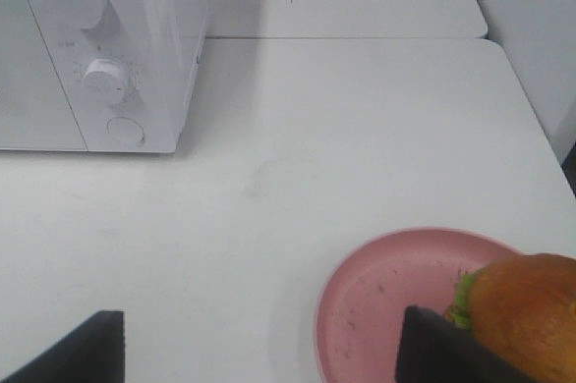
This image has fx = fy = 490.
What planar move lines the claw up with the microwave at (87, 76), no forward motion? About 140mm left and 34mm up.
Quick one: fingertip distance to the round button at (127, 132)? 408mm.
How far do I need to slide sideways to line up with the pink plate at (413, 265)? It comes to 138mm right.
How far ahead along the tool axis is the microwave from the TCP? I'd say 337mm.
